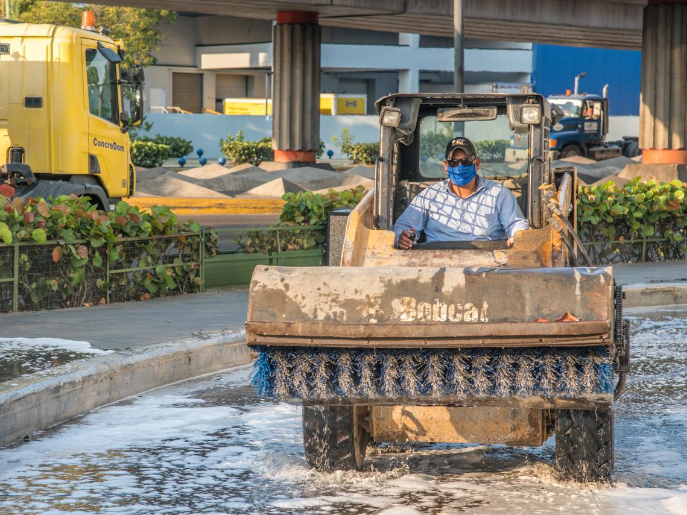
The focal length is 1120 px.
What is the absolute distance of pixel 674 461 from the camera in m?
6.28

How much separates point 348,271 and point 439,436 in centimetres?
101

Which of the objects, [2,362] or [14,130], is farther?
[14,130]

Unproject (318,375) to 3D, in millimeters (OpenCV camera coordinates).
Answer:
(-120, 559, 5315)

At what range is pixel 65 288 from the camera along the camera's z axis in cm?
1090

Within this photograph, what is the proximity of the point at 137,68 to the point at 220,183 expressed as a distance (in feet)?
42.4

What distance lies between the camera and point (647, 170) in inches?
1145

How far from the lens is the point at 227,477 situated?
598cm

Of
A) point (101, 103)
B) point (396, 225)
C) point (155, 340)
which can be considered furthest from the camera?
point (101, 103)

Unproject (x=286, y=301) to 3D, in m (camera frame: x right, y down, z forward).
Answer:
(-0.27, 0.21, 5.34)

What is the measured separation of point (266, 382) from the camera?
17.6ft

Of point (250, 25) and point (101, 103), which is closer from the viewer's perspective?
point (101, 103)

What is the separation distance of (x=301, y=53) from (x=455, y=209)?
81.0 ft

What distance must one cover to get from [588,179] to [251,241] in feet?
58.5

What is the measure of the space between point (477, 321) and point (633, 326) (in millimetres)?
6858

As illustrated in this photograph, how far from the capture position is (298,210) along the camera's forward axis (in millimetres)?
13751

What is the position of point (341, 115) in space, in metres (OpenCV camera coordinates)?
(-0.12, -7.10, 56.10)

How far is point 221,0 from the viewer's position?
94.1 feet

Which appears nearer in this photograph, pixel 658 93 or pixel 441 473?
pixel 441 473

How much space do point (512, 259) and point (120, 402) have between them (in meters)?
3.05

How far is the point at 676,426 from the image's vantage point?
7186 millimetres

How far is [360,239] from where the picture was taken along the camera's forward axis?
6819 mm

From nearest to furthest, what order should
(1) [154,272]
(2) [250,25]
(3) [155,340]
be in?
(3) [155,340]
(1) [154,272]
(2) [250,25]
